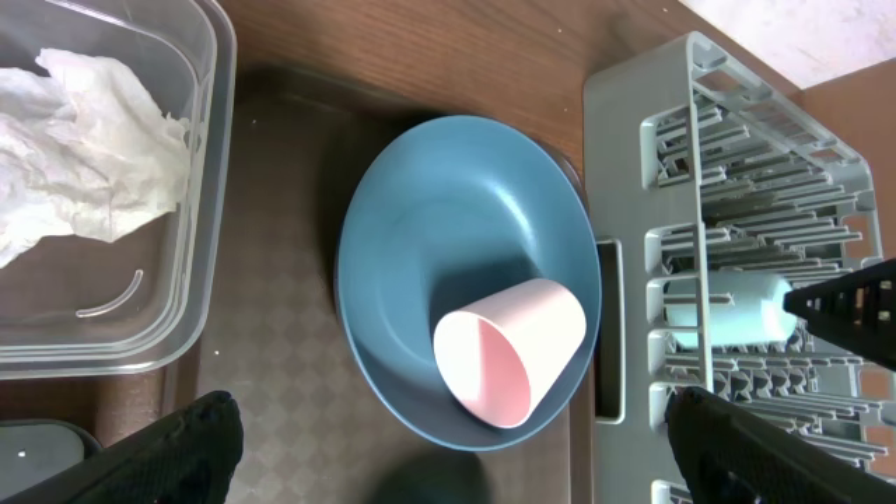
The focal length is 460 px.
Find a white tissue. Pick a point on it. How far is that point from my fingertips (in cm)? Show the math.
Where the fingertips would meet: pixel (447, 413), depth ≈ 9.5 cm
White tissue: pixel (94, 154), depth ≈ 16.2 cm
Ahead = object depth - fingertip depth = 16.2 - 9.5 = 6.7 cm
Right of the fingertips ≈ -12.8 cm
Down from the fingertips ≈ -6.9 cm
Straight-line distance = √(ahead² + right² + down²) = √(6.7² + (-12.8)² + (-6.9)²) = 16.0 cm
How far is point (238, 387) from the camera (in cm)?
23.4
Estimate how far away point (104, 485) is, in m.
0.06
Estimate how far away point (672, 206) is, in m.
0.35
